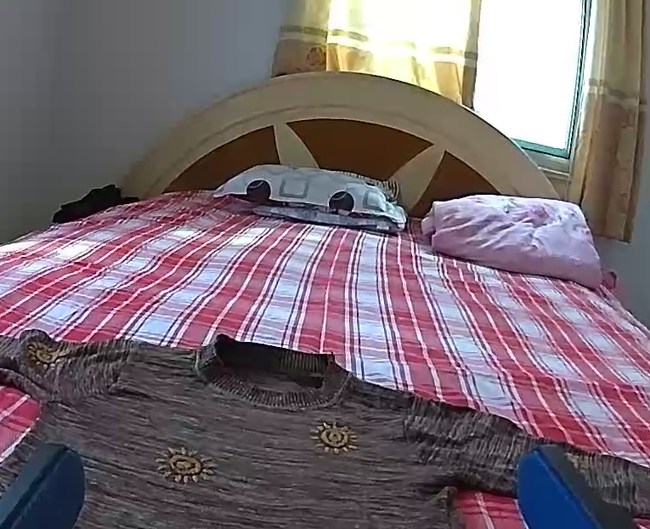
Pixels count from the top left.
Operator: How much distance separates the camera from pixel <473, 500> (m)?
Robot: 0.43 m.
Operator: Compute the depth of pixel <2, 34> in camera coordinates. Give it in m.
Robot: 1.65 m.
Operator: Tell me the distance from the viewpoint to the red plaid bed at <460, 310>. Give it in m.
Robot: 1.03 m.
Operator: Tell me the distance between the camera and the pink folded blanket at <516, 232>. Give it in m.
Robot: 1.55 m.
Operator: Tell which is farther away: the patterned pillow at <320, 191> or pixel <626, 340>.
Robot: The patterned pillow at <320, 191>.
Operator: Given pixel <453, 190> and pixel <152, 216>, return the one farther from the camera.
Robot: Pixel <453, 190>.
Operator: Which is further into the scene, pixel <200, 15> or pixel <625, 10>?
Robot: Pixel <200, 15>.
